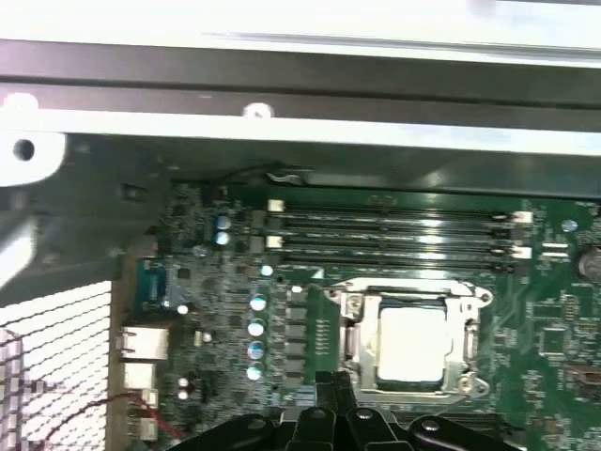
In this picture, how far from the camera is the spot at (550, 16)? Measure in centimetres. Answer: 25.4cm
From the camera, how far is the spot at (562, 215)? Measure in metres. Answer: 0.229m
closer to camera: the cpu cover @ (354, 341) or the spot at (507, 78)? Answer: The spot at (507, 78)
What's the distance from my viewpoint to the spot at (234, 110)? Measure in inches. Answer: 3.0in
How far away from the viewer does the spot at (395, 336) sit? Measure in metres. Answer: 0.218m
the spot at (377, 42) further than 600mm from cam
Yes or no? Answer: No
